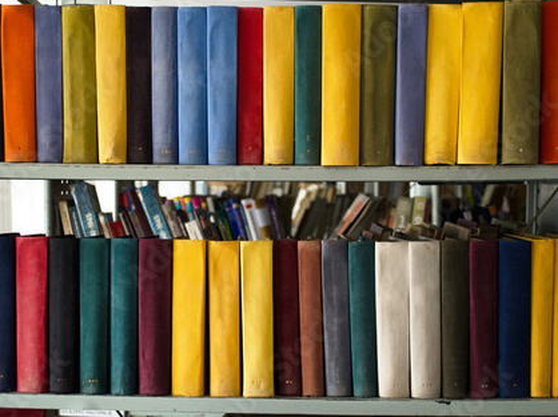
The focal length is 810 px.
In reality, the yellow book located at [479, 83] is 7 cm wide.
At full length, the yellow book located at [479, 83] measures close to 27 cm.
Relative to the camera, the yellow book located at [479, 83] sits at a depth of 137 cm.
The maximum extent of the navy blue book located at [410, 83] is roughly 27 cm.
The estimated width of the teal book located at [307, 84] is 5 cm.
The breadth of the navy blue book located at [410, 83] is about 5 cm.
